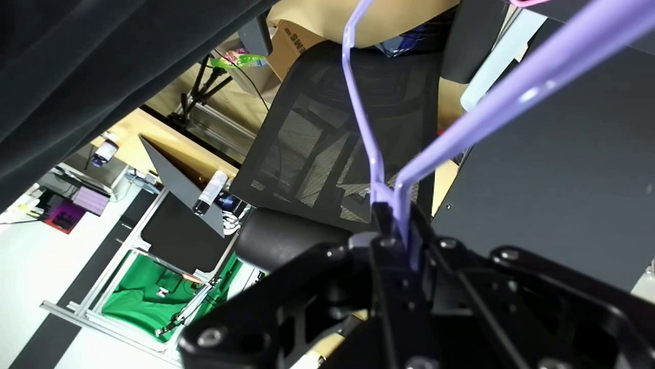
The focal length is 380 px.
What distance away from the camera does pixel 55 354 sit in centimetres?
343.4

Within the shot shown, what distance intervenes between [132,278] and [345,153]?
3494mm

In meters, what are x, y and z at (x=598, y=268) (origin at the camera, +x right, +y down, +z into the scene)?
(0.535, 0.163, 0.745)

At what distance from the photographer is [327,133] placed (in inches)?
38.26

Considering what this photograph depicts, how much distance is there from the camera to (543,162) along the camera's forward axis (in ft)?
2.492

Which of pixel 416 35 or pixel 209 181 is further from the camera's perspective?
pixel 209 181

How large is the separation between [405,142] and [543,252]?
0.371 metres

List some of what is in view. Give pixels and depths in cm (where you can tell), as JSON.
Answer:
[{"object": "purple hanger", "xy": [511, 103]}, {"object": "chair", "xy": [328, 143], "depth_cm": 96.3}]

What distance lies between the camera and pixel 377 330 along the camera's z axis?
0.089 meters

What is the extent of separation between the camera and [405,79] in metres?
0.956

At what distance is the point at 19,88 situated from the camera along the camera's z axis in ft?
0.883

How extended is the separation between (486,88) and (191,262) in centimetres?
218.0

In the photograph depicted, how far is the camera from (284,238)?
2.728ft

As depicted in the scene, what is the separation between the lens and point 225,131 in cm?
304.3

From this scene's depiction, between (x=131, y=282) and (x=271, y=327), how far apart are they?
163.19 inches

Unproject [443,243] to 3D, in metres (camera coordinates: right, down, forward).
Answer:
(0.039, 0.019, 0.129)

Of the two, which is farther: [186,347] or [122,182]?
[122,182]

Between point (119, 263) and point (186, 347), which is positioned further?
point (119, 263)
